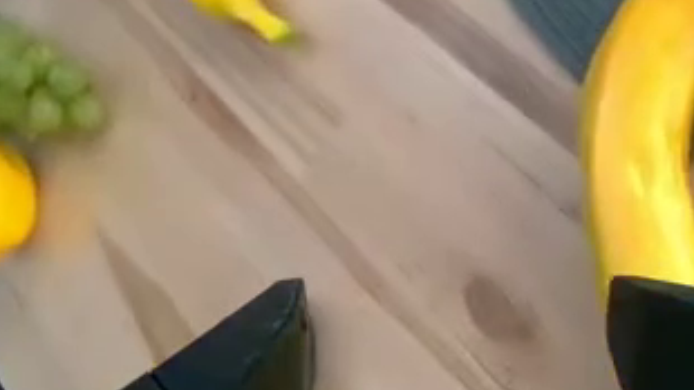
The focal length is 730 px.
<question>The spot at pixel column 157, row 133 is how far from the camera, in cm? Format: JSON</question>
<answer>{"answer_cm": 39.0}</answer>
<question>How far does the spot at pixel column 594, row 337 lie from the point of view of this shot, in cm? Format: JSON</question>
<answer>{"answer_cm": 25.5}</answer>
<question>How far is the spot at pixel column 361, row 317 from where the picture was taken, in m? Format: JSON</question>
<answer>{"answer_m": 0.310}</answer>
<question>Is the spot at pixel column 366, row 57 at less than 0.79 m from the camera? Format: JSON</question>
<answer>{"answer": true}</answer>
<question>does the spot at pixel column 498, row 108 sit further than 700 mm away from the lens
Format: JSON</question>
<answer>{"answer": false}</answer>
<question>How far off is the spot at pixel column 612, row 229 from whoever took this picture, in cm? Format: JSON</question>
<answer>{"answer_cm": 21.6}</answer>
